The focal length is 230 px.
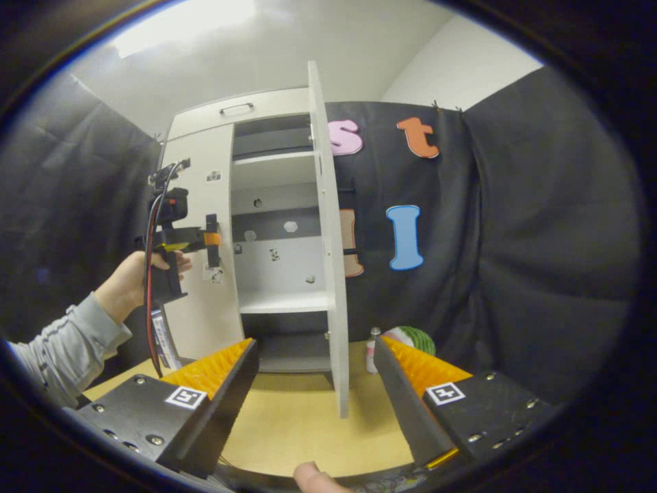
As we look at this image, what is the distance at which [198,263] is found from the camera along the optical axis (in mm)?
523

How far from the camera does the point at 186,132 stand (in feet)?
1.690

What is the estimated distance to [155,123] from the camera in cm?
109.0

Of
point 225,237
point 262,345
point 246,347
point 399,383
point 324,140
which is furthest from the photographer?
point 262,345

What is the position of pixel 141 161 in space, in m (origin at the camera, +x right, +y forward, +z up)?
(-1.123, 0.874, 0.608)

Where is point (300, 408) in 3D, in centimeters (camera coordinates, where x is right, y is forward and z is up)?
(-6.5, 43.6, -49.2)

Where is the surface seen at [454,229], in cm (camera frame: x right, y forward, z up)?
(56.4, 86.6, 8.7)

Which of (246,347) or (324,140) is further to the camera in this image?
(324,140)

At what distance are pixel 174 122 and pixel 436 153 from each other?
1.110 m

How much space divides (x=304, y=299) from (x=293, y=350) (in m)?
0.223

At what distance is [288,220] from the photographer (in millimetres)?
827

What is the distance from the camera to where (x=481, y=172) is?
2.662ft

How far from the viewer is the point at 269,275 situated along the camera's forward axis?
32.60 inches

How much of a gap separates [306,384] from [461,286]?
0.836 m

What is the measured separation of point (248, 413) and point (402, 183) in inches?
43.23

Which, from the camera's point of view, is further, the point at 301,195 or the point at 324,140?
the point at 301,195

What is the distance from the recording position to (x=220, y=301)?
53.1 centimetres

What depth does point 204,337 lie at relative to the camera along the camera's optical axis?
531 millimetres

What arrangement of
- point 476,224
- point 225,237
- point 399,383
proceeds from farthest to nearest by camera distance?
1. point 476,224
2. point 225,237
3. point 399,383

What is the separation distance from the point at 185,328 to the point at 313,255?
21.44 inches

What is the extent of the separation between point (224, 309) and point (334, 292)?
395 mm

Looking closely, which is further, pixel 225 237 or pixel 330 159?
pixel 225 237

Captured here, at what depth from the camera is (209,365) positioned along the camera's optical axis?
93 mm
